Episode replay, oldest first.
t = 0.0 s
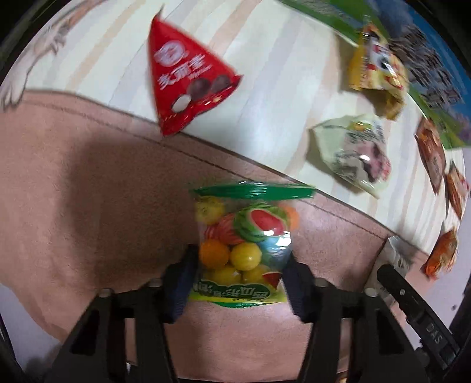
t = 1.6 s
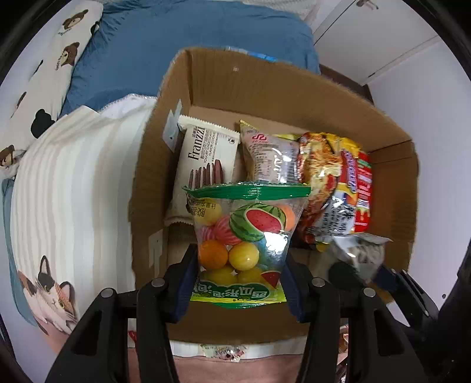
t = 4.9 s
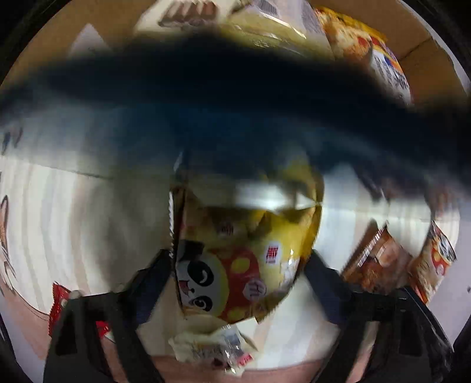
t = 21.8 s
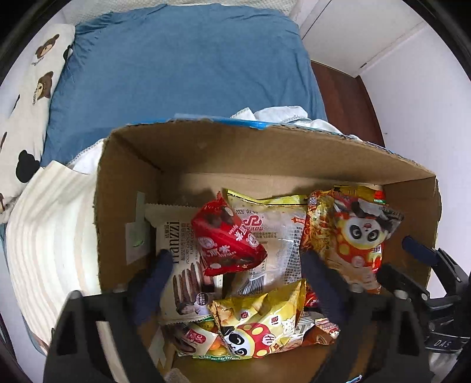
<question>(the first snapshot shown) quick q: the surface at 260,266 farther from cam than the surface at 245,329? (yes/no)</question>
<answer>no</answer>
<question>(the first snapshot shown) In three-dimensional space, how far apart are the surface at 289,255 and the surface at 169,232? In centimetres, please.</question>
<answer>Around 7.6 cm, point to point.</answer>
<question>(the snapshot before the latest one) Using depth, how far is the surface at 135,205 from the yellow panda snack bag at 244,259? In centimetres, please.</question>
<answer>Somewhere around 8.6 cm.</answer>
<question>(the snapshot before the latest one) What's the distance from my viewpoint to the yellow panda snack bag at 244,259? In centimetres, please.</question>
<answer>It's about 8.7 cm away.</answer>
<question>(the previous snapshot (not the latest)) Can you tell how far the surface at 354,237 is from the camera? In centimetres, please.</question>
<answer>The depth is 13.9 cm.</answer>
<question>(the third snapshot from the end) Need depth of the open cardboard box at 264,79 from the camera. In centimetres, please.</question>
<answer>Estimated at 14.6 cm.</answer>
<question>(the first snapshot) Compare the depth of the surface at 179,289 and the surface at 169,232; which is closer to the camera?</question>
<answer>The closer one is the surface at 179,289.</answer>
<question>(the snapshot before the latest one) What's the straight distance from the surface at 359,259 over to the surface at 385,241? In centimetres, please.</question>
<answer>Best guess: 3.6 cm.</answer>
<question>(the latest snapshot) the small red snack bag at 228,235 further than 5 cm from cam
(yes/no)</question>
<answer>yes</answer>
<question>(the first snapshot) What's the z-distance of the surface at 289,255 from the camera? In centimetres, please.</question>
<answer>I'd say 9.4 cm.</answer>
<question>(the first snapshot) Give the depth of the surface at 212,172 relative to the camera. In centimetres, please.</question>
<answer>That's 11.2 cm.</answer>
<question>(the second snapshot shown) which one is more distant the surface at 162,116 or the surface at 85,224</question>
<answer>The surface at 85,224, it's more distant.</answer>
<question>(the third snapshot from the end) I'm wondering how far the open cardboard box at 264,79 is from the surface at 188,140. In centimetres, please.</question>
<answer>Looks like 9.5 cm.</answer>
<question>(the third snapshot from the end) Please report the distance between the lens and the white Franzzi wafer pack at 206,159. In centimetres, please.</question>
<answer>The white Franzzi wafer pack at 206,159 sits about 17.7 cm away.</answer>
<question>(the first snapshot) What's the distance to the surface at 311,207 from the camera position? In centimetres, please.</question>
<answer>I'd say 12.0 cm.</answer>
